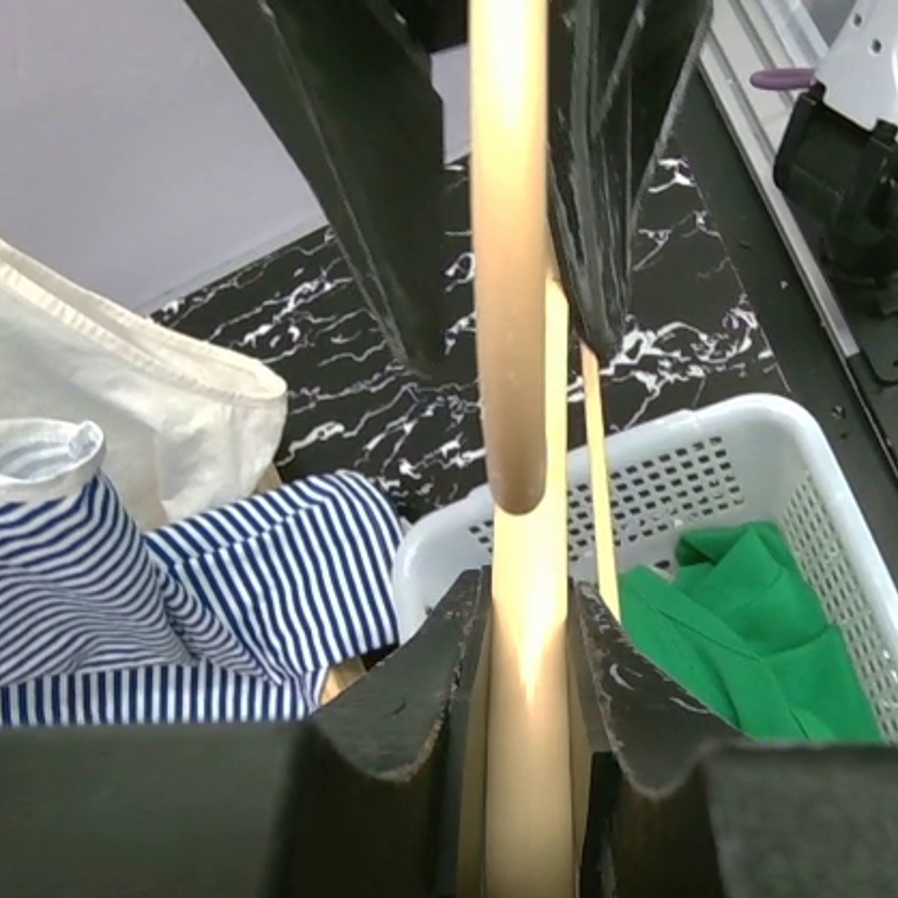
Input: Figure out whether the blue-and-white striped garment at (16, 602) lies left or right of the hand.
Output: left
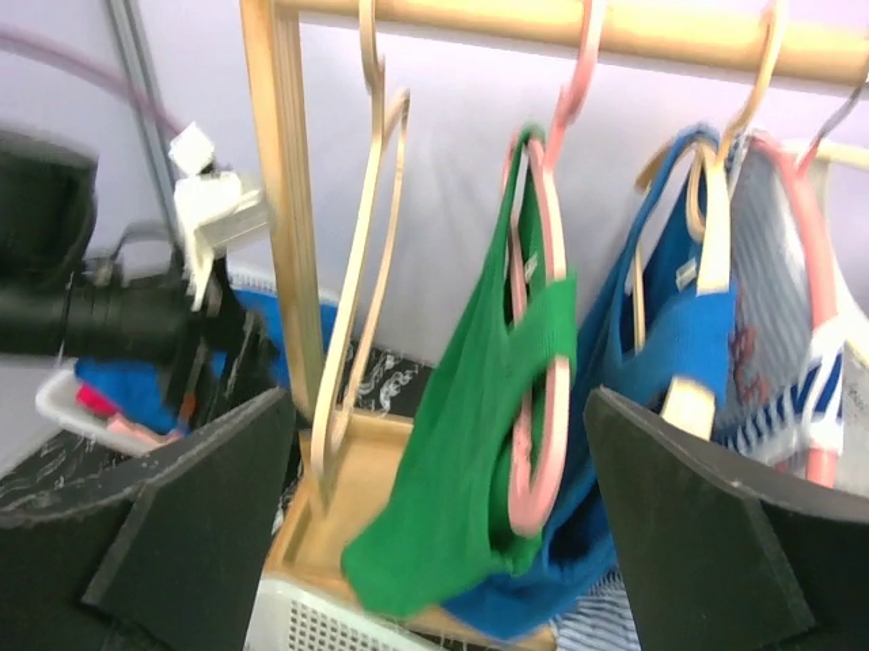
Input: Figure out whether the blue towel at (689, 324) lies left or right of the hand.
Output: right
